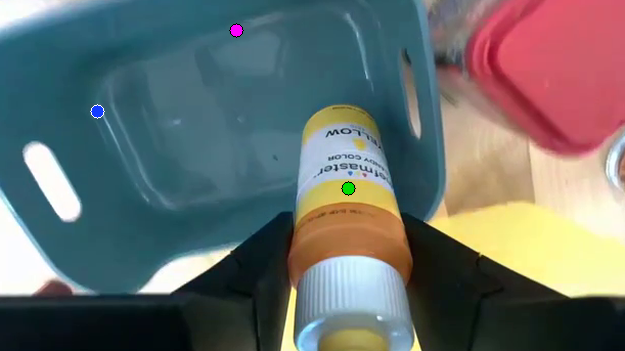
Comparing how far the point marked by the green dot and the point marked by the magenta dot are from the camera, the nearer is the point marked by the green dot.
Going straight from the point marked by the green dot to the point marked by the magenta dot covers 0.101 meters.
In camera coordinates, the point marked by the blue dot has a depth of 0.153 meters.
